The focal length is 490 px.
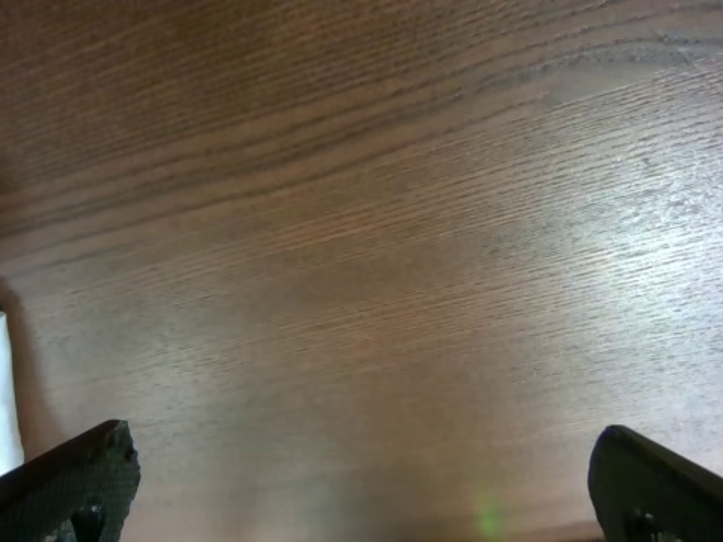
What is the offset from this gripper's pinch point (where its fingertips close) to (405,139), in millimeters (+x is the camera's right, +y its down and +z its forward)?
(16, -84, 88)

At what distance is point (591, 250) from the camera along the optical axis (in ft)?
0.675

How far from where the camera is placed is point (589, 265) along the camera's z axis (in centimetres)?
21.0

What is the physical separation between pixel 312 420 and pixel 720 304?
20.9 centimetres

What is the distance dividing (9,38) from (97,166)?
0.164ft

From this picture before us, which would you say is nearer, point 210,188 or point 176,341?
point 210,188

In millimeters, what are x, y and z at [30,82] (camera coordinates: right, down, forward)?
(-121, -69, 177)

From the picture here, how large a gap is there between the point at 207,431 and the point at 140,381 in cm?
4.9

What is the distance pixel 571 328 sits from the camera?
229mm

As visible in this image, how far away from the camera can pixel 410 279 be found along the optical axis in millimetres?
217

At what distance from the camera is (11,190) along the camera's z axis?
202mm

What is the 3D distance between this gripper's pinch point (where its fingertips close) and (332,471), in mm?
222

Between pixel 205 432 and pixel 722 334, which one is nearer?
pixel 722 334

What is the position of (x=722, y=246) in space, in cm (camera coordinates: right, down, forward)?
(15.1, -1.0, 20.2)

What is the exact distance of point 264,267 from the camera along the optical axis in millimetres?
217

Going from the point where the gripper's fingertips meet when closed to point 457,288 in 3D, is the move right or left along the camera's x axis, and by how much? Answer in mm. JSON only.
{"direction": "right", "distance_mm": 43}

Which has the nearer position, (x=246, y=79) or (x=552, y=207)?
(x=246, y=79)

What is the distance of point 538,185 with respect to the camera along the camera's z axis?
0.626 feet

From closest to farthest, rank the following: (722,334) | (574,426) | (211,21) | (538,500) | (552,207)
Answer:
1. (211,21)
2. (552,207)
3. (722,334)
4. (574,426)
5. (538,500)

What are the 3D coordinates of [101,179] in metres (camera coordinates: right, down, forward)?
(-0.105, -0.037, 0.197)

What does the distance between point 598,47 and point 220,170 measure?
143 millimetres

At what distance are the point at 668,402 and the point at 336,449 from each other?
7.15 inches

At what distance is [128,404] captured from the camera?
0.892 feet

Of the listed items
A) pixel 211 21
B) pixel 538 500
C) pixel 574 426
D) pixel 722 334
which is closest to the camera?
pixel 211 21

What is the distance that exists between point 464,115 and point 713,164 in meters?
0.097

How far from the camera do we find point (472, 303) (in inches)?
8.79

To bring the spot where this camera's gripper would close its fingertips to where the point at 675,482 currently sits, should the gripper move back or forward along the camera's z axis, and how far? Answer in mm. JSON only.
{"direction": "back", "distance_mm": 24}
